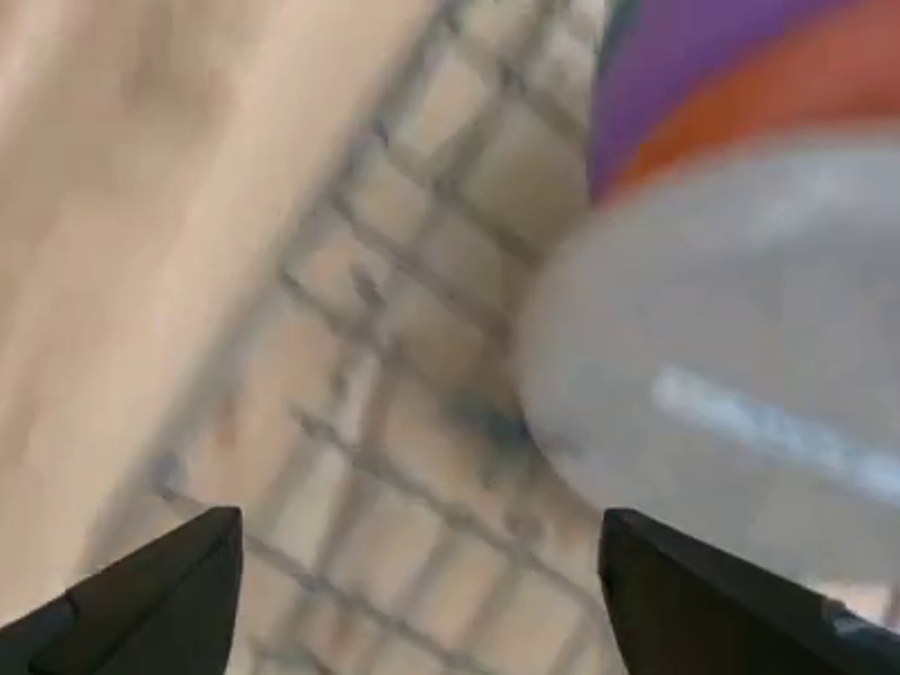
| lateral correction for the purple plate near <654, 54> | Right. |
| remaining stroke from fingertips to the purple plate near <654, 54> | 0.14 m. |
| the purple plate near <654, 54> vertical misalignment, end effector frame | Up by 0.08 m. |
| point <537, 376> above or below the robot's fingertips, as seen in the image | Above. |
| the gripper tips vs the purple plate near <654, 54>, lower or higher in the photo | Lower. |
